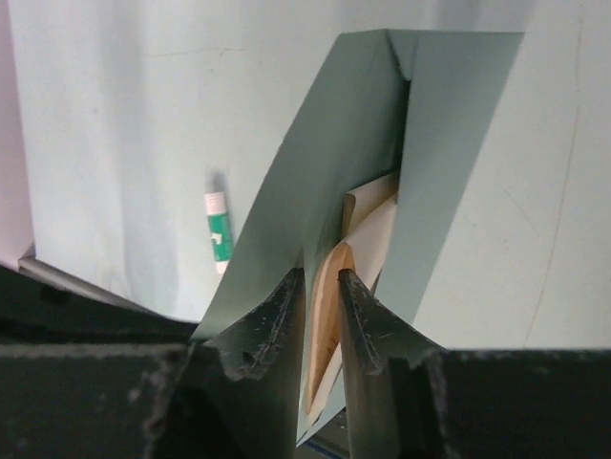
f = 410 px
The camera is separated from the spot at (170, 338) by 13.6 centimetres.
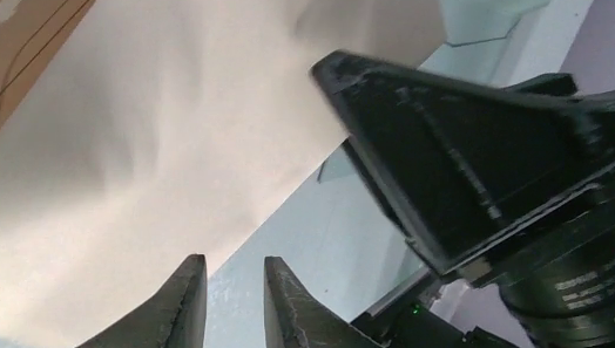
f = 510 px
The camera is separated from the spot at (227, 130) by 20.6 centimetres.
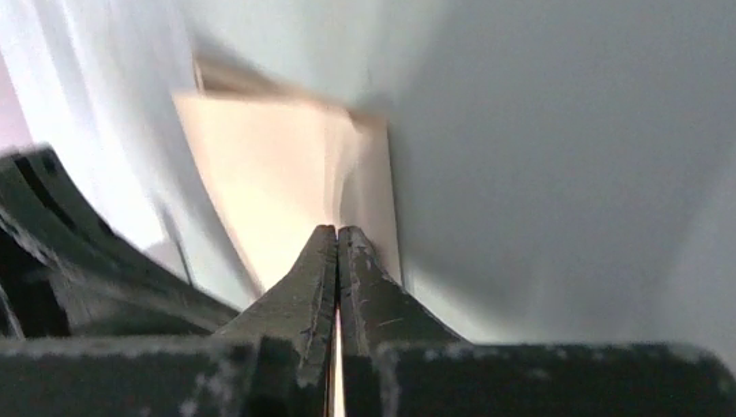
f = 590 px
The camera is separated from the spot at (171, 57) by 19.9 centimetres.
